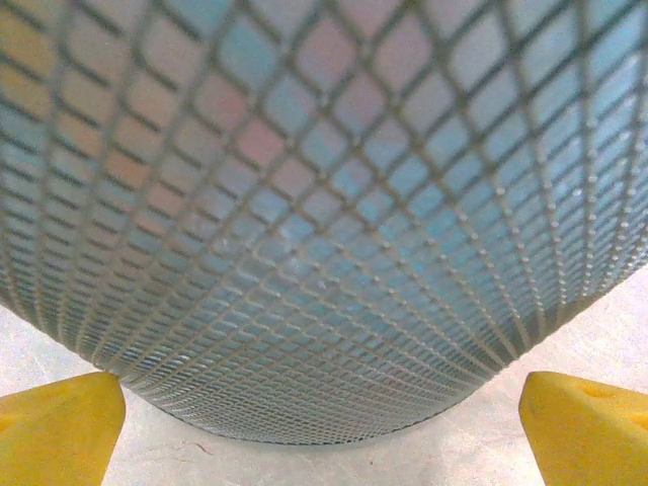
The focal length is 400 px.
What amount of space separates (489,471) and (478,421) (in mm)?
16

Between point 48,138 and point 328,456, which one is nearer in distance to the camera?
point 48,138

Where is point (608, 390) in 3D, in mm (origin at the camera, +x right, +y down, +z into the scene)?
(58, 29, 78)

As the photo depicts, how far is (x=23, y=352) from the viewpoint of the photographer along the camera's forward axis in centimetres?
16.1

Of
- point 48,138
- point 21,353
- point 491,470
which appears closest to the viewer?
point 48,138

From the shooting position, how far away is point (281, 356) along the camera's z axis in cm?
7.7

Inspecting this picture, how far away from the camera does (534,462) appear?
5.33 inches

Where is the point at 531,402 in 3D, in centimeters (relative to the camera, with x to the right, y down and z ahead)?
(4.8, 3.6, 8.9)

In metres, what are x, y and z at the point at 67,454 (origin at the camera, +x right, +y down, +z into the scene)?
(-0.047, 0.040, 0.074)

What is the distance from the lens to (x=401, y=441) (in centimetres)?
13.9

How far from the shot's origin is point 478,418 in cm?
14.4

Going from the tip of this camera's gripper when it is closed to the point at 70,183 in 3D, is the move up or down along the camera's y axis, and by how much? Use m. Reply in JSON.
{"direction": "up", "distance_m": 0.043}

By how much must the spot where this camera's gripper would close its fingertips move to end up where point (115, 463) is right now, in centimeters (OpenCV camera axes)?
(-7.0, 4.0, 4.2)

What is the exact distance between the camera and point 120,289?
6.4 cm

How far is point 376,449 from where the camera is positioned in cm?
13.8

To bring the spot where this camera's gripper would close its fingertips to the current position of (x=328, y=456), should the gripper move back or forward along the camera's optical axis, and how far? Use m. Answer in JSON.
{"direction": "forward", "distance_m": 0.044}

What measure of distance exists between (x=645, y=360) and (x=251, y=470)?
159 mm

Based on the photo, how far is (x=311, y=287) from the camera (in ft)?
0.203

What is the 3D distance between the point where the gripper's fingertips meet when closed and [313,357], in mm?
20

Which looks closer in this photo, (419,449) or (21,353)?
(419,449)

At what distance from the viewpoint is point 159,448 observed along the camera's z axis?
138mm

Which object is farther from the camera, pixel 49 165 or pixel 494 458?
pixel 494 458

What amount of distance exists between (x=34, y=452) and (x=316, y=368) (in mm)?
50

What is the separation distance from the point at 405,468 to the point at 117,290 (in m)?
0.116

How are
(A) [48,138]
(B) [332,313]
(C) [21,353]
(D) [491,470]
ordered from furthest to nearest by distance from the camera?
1. (C) [21,353]
2. (D) [491,470]
3. (B) [332,313]
4. (A) [48,138]

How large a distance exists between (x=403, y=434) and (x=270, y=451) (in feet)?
0.155
